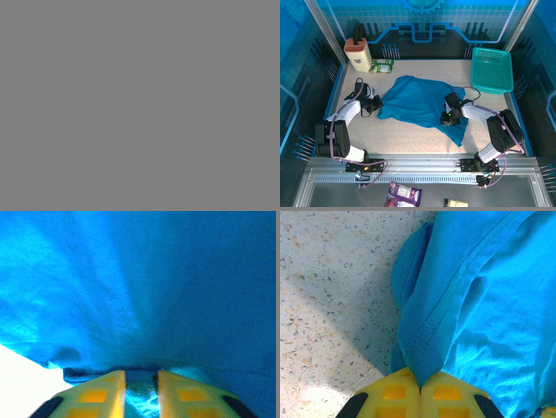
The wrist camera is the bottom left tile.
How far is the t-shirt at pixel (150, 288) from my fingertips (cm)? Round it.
5 centimeters
